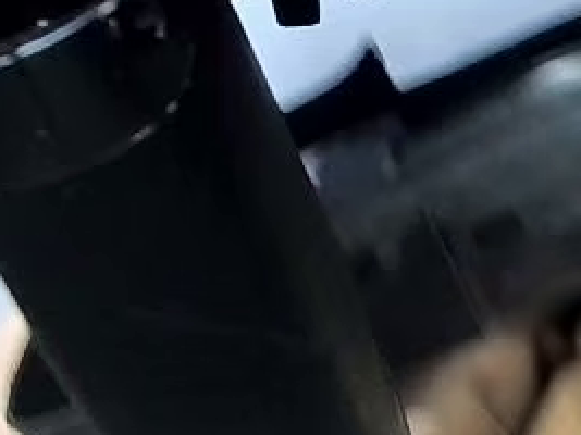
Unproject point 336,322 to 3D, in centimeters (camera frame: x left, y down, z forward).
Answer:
(-0.5, 1.1, 7.4)

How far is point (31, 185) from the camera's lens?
58mm

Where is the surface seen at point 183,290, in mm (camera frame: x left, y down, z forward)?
(10, 7, 65)

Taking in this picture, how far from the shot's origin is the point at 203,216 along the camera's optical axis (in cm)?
6.2

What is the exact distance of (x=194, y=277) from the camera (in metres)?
0.07

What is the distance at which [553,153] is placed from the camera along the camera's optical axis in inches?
7.07

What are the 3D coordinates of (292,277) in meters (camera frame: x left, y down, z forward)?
(0.000, 0.006, 0.069)

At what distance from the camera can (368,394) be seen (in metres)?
0.08

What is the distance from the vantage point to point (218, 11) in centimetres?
5.9

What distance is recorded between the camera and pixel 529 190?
0.17m

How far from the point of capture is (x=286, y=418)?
7.6 centimetres

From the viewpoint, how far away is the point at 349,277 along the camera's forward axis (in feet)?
0.26
